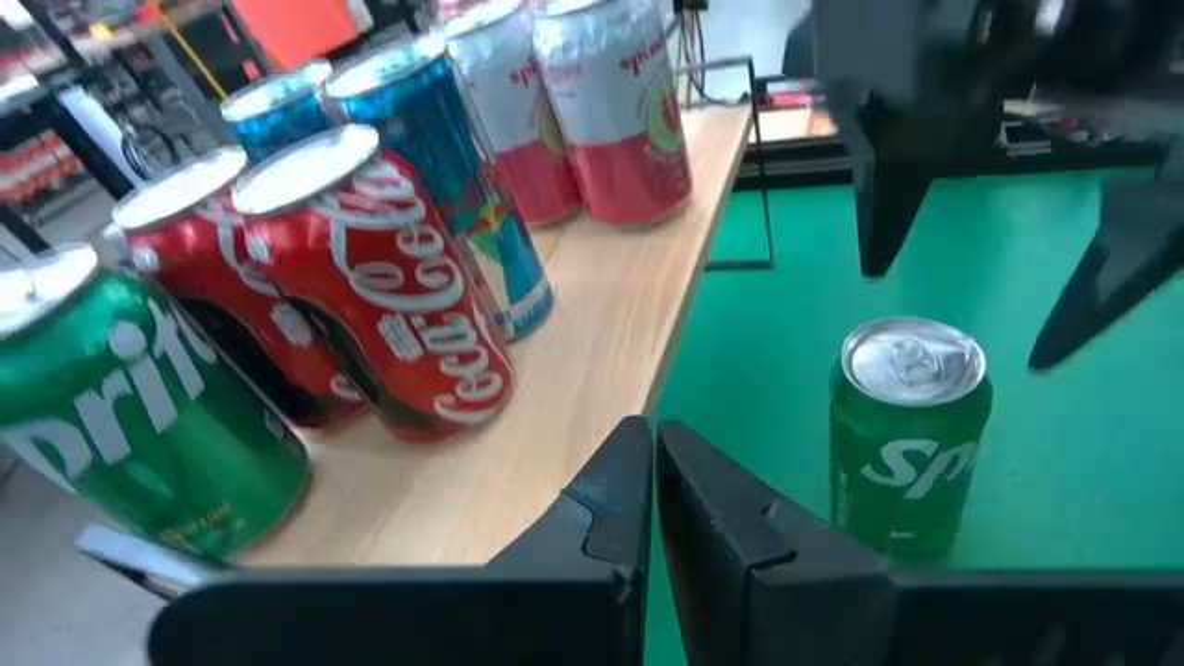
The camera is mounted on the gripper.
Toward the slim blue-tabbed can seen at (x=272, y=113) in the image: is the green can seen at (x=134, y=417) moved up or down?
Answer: up
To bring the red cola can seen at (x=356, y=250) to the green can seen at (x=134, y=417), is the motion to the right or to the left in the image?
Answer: left
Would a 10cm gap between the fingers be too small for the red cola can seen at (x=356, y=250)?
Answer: no
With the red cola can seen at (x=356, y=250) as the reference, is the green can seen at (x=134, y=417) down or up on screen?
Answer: down
